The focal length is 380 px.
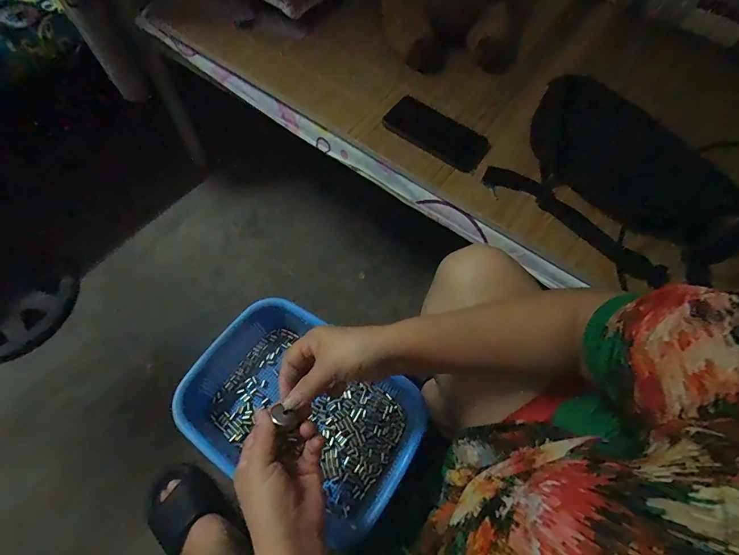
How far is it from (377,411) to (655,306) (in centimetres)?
35.6

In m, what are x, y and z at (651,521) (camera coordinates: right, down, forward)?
(0.155, 0.134, 0.207)

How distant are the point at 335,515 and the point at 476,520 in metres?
0.186

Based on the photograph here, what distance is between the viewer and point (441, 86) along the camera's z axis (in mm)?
694

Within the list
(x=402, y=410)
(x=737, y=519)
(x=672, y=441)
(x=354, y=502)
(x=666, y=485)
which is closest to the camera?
(x=737, y=519)

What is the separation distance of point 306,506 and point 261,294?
70.2cm

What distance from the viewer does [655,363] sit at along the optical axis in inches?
10.78

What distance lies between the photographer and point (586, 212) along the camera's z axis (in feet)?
1.810

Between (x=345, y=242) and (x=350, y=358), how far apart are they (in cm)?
56.4

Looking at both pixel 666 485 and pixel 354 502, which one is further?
pixel 354 502

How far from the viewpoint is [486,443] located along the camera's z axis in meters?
0.444

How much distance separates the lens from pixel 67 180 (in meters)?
0.851

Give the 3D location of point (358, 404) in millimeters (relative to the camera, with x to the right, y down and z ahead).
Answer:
(-15, 179, 534)

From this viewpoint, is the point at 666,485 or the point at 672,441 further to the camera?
the point at 672,441

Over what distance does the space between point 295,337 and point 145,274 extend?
54.1 centimetres

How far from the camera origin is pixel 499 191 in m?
0.564

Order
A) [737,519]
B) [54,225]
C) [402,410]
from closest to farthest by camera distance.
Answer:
[737,519] < [402,410] < [54,225]

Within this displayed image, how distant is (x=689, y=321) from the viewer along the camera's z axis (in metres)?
0.263

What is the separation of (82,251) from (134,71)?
43.0 centimetres

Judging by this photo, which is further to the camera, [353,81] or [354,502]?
[353,81]

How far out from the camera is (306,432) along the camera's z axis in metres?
0.363

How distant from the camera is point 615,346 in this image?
311 mm

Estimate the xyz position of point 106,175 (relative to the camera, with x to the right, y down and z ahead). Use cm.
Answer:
(-61.8, -23.8, 88.2)
